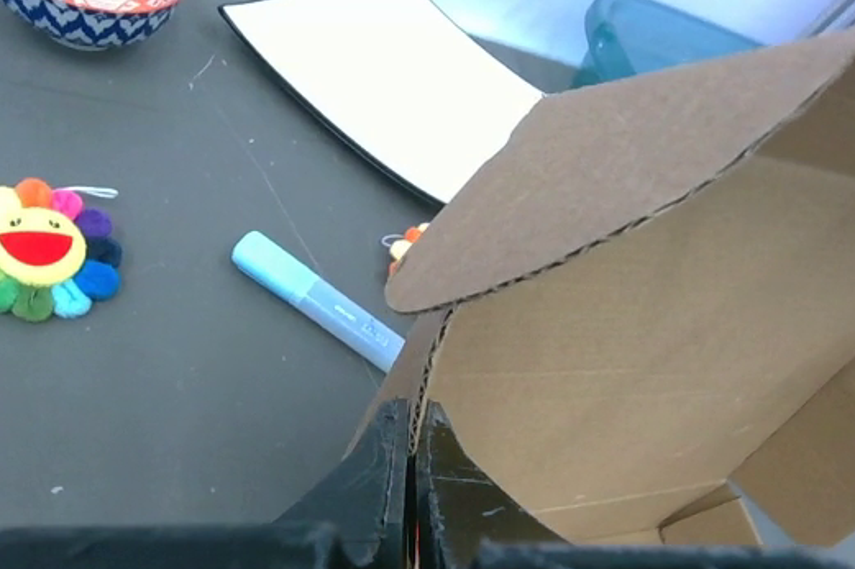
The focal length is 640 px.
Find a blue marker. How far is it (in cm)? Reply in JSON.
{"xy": [319, 300], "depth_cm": 35.3}
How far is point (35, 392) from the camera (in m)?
0.28
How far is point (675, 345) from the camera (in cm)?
21.8
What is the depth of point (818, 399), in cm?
30.3
